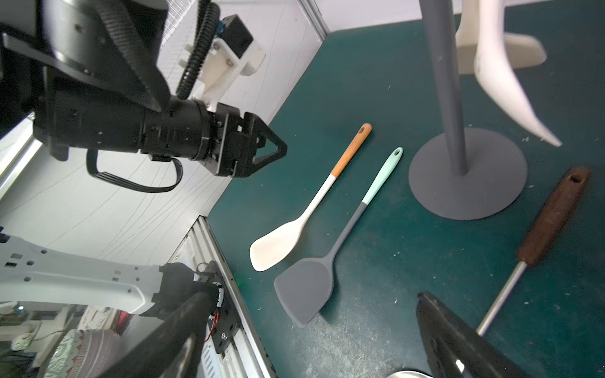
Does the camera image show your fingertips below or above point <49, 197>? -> below
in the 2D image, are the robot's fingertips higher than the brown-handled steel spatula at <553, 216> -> no
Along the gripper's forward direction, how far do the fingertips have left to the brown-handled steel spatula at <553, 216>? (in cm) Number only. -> 12.8
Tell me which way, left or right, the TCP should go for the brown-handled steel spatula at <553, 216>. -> right
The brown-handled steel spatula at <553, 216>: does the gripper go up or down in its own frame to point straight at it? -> down
